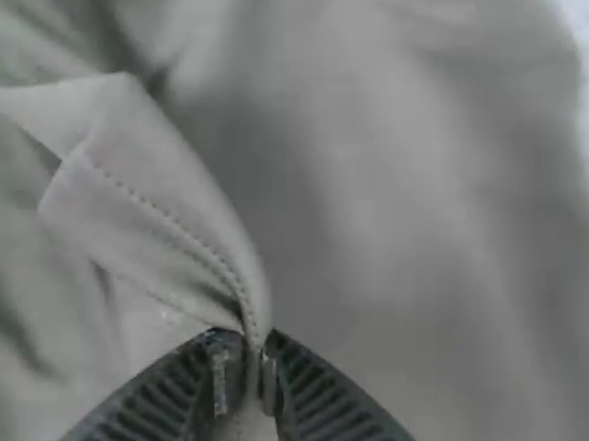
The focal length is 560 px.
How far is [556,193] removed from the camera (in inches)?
6.18

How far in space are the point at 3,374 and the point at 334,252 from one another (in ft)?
0.322

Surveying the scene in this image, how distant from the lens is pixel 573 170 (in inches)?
6.18

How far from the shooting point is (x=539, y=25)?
5.87 inches

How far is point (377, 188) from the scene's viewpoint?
15.5cm

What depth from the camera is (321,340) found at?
6.33 inches

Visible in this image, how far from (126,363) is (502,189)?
0.373 feet

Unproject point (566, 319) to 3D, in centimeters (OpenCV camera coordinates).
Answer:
(8.0, 2.9, 16.6)

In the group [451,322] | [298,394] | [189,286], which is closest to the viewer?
[298,394]

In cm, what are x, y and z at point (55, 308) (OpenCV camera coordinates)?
(-6.5, 2.4, 15.1)

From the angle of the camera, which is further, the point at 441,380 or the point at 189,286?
the point at 441,380

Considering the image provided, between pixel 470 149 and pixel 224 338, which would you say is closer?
pixel 224 338

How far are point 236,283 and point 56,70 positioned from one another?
0.068 metres

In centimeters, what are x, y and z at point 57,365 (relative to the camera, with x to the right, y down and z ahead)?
(-6.6, 4.1, 15.4)

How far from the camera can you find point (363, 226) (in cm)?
15.6

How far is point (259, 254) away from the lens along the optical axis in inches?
5.96

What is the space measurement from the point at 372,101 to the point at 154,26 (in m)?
0.058

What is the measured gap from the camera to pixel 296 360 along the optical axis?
116mm

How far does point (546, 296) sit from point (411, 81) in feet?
0.243

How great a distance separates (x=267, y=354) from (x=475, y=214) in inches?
2.91

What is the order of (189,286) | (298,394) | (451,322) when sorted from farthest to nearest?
(451,322), (189,286), (298,394)

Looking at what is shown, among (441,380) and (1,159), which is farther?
(441,380)

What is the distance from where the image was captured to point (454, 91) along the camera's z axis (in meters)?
0.150
